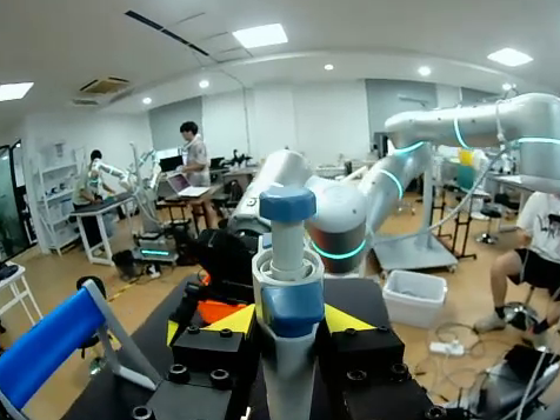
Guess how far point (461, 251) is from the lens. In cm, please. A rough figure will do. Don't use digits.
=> two hundred twenty-four centimetres
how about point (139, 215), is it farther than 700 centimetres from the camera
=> no
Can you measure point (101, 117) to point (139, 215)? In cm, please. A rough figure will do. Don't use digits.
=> two hundred forty-two centimetres
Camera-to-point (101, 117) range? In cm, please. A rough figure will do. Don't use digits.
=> four hundred eighteen centimetres
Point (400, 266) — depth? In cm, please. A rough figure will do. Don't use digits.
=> two hundred two centimetres
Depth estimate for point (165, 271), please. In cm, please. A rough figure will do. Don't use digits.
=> two hundred forty-nine centimetres
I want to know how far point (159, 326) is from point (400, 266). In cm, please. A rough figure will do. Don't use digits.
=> two hundred two centimetres
